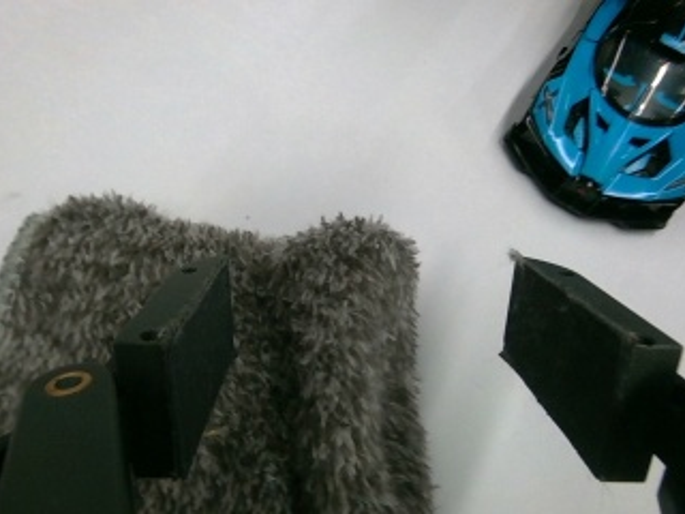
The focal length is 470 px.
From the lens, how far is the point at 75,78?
0.183 m

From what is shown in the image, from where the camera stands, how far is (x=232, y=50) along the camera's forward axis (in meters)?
0.197

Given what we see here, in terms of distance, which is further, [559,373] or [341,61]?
[341,61]

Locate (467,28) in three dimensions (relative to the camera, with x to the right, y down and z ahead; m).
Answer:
(0.058, -0.106, 0.217)

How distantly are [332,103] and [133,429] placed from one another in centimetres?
15.4

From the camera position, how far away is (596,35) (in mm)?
188

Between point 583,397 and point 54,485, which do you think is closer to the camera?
point 54,485

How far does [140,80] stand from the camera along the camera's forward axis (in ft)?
0.608

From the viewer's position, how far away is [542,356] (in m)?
0.088

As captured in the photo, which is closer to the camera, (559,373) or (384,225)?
(559,373)

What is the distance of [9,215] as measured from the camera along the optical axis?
155mm

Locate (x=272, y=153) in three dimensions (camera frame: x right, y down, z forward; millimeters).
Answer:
(-27, -40, 176)

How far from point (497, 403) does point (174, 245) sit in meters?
0.107

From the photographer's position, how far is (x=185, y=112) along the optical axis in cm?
18.1

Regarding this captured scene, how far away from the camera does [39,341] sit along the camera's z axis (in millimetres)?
107

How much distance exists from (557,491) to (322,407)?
3.26 inches

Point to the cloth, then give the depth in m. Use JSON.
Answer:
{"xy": [305, 345], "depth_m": 0.110}

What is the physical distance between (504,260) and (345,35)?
12.2cm
